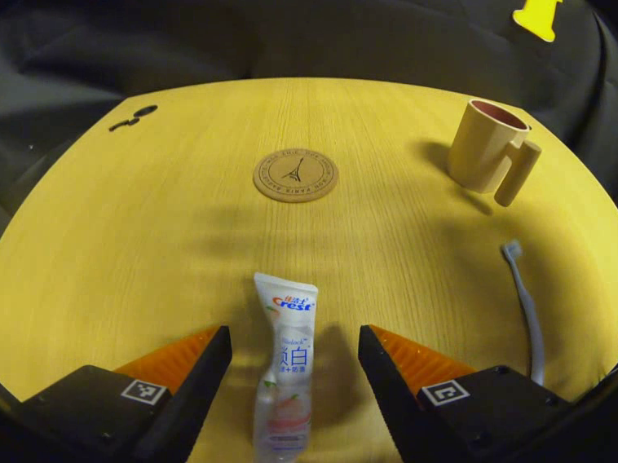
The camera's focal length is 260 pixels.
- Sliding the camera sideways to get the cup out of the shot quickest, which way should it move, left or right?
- left
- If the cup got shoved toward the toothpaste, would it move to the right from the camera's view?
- no
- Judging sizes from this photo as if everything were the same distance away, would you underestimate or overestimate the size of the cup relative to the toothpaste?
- underestimate
